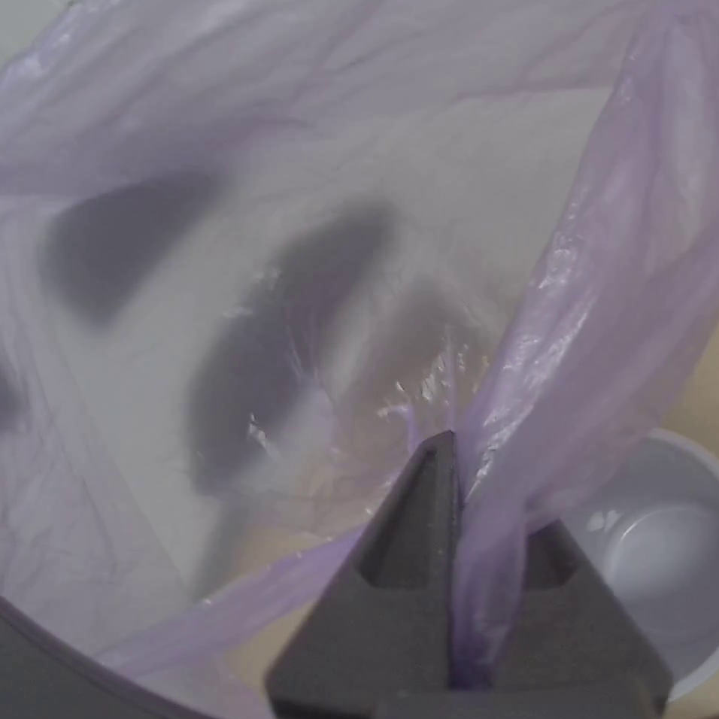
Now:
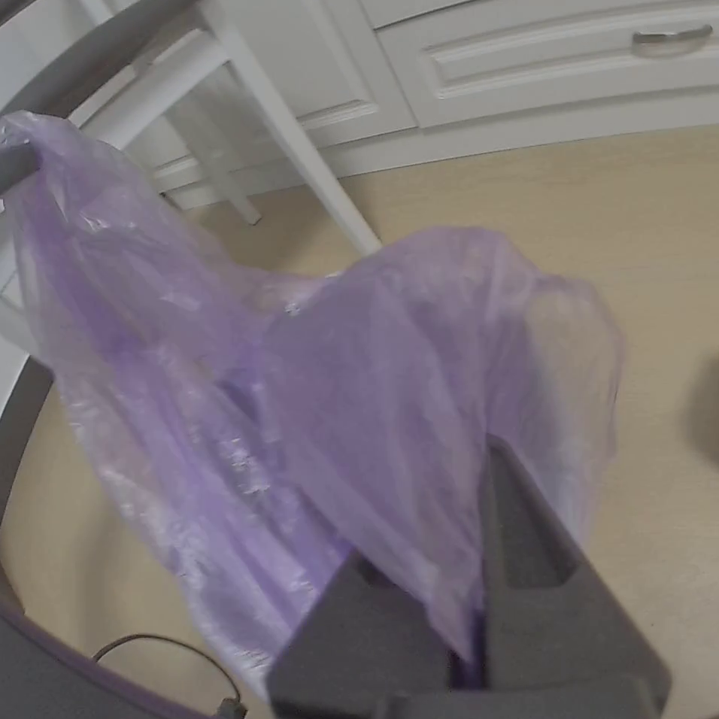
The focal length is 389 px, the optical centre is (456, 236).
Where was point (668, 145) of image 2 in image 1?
out of view
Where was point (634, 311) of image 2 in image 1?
out of view
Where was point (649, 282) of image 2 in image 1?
out of view
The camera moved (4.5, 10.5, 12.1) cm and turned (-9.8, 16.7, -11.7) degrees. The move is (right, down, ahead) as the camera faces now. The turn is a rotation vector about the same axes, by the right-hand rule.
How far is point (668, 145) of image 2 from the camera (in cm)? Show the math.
In image 1: out of view, so can't triangulate
Depth ≈ 54.6 cm
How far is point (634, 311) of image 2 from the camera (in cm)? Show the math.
In image 1: out of view, so can't triangulate
Depth ≈ 40.5 cm
